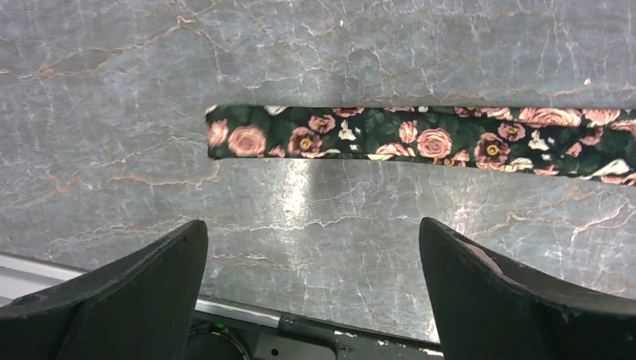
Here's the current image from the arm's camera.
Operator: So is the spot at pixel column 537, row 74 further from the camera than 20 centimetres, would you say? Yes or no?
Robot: Yes.
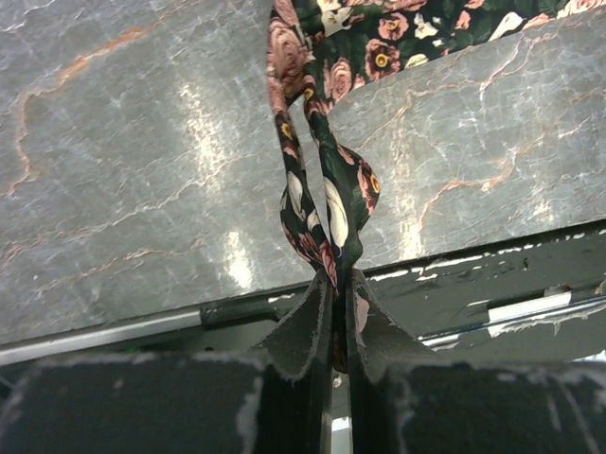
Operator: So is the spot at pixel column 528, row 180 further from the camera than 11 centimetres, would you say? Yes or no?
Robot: Yes.
